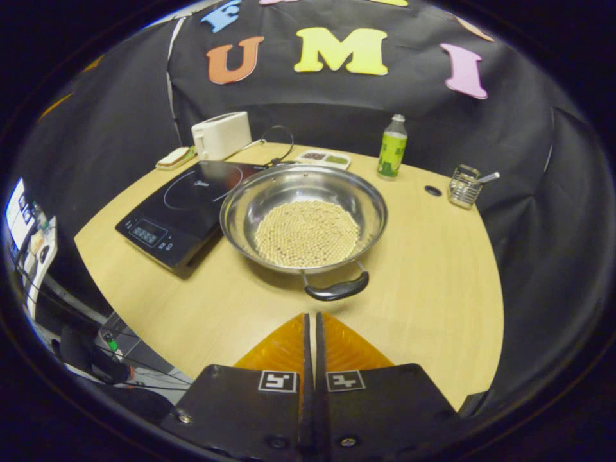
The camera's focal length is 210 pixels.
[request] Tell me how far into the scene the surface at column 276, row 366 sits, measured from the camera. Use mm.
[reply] 77 mm from the camera.
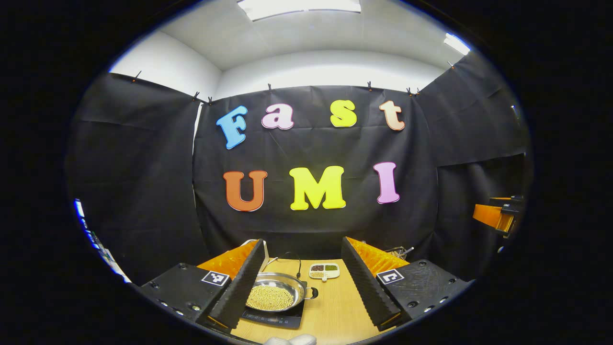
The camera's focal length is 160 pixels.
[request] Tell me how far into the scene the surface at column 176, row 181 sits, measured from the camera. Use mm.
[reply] 785 mm from the camera.
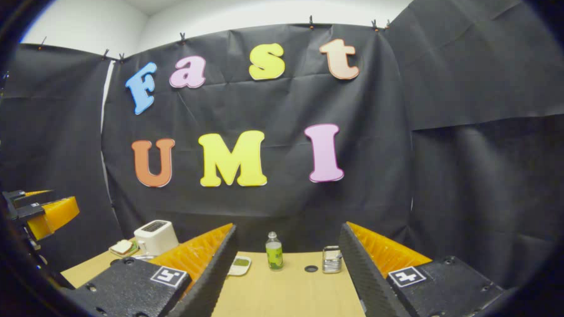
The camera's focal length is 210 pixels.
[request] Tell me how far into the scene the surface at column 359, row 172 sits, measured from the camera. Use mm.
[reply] 935 mm from the camera.
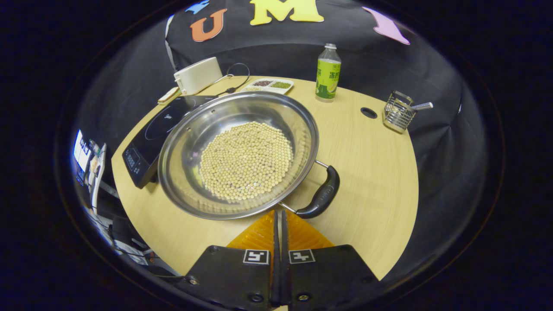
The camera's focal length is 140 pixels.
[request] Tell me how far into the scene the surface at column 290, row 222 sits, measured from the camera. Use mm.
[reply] 116 mm from the camera.
